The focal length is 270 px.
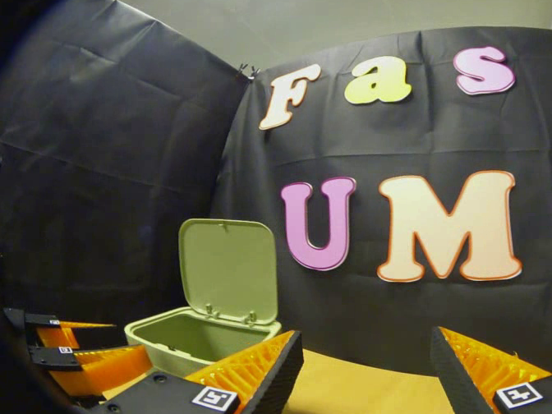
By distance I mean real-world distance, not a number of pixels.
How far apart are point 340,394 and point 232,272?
435 mm

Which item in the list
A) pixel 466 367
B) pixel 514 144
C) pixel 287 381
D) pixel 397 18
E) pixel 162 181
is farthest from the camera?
pixel 397 18

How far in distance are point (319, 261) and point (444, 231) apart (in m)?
0.377

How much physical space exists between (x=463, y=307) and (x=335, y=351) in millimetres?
420

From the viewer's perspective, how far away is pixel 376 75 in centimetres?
77.3

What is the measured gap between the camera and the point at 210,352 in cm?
47.1

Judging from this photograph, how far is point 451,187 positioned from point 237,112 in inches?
40.62

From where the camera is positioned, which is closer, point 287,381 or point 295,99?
point 287,381

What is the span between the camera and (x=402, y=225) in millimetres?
612

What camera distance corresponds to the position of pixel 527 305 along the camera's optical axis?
347 millimetres

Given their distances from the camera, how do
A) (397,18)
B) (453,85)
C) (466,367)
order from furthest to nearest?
(397,18), (453,85), (466,367)

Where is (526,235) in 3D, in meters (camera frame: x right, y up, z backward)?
(0.557, -0.075, -0.387)

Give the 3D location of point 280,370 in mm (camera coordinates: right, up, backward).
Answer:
(-6, -91, -108)

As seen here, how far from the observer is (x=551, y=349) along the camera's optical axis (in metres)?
0.261

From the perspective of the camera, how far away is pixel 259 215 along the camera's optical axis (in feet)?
3.186

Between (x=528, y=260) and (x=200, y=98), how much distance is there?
1294 mm

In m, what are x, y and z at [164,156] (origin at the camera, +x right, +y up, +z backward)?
(-0.436, 0.206, -0.915)

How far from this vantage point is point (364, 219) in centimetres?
69.1

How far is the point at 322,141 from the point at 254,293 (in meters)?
0.613

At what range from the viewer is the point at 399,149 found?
2.168ft

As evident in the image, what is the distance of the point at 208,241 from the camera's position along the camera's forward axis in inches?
18.60

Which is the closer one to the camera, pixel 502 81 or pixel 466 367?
pixel 466 367
